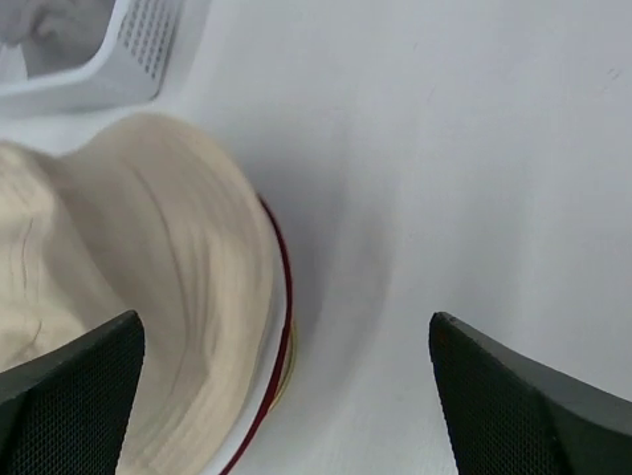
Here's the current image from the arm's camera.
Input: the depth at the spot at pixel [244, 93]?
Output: Approximately 50.9 centimeters
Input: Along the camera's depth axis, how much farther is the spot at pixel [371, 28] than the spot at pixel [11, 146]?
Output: Approximately 24.2 centimeters
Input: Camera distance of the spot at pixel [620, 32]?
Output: Approximately 37.5 centimeters
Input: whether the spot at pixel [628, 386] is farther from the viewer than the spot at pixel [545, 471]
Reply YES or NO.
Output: YES
